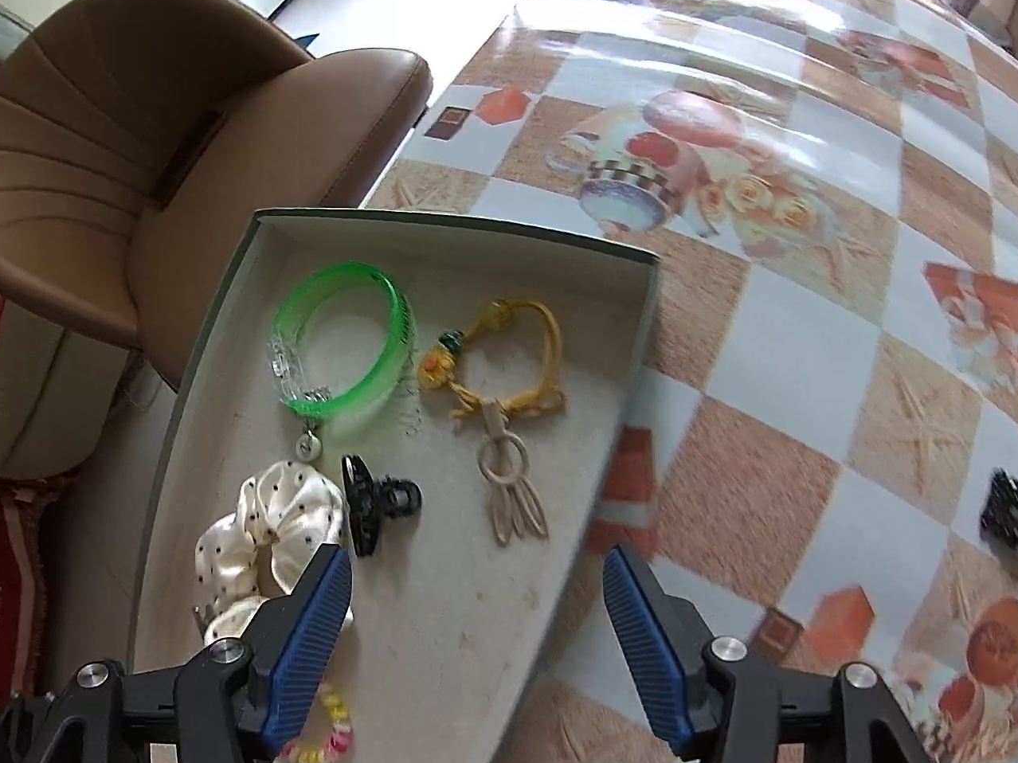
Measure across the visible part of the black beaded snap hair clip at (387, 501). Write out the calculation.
Real span ≈ 3.1 cm
Opposite edges: (347, 507), (421, 497)
Apparent span = √((421 - 347)² + (507 - 497)²) = 75 px
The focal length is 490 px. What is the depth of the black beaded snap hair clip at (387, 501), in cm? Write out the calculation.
Depth = focal length · real span / apparent span = 490 · 3.1 / 75 = 20.3 cm
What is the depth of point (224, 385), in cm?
24.4
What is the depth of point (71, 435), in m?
0.998
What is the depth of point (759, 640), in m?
0.154
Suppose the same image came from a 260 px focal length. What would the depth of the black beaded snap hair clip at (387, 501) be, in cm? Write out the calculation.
Depth = focal length · real span / apparent span = 260 · 3.1 / 75 = 10.7 cm
